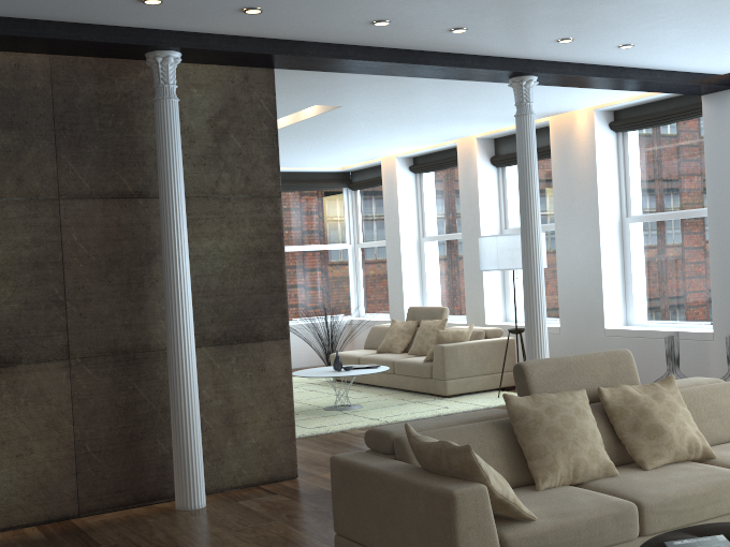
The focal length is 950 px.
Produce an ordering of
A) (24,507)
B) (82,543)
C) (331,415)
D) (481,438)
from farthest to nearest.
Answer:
(331,415) > (24,507) > (82,543) > (481,438)

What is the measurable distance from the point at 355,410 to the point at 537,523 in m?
5.82

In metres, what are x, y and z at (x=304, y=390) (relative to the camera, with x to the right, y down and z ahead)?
(-0.73, 1.42, 11.48)

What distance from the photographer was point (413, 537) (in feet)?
12.8

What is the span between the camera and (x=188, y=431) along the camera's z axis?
19.7ft

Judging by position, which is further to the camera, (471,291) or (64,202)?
(471,291)

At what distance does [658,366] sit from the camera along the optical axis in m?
9.52

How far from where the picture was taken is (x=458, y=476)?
3.85 metres

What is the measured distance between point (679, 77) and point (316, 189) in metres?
7.45

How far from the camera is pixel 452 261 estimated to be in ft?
42.6

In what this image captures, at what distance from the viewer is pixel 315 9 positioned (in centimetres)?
559

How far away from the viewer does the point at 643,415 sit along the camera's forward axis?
4.84m

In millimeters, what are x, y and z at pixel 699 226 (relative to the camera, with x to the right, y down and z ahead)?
(3303, -460, 9427)

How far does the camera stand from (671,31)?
264 inches

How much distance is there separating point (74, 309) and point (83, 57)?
1593 millimetres

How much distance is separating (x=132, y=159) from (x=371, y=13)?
1.80 m

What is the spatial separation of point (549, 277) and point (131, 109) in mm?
6445

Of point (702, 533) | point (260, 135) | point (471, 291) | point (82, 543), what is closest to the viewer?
point (702, 533)

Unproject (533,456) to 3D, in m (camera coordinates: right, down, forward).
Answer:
(0.79, 0.86, 4.46)

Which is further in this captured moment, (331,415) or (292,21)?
(331,415)

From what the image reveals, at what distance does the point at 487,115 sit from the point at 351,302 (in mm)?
5746

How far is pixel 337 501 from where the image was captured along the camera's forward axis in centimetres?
446
